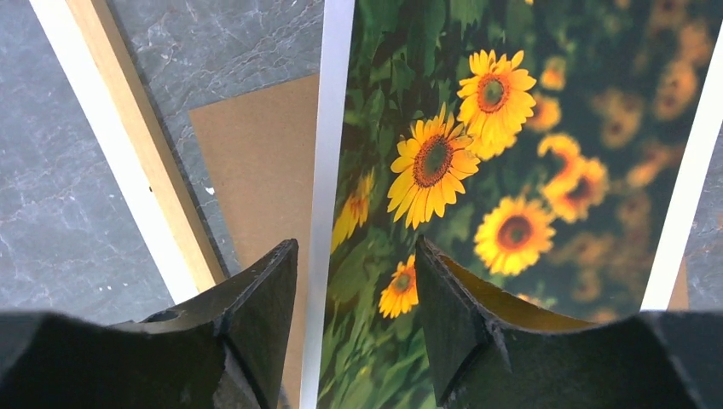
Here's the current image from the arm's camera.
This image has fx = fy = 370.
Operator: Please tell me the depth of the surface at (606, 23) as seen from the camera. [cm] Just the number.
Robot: 22.1
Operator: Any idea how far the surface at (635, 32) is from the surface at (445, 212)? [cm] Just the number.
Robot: 15.8
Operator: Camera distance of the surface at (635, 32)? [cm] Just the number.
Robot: 22.2
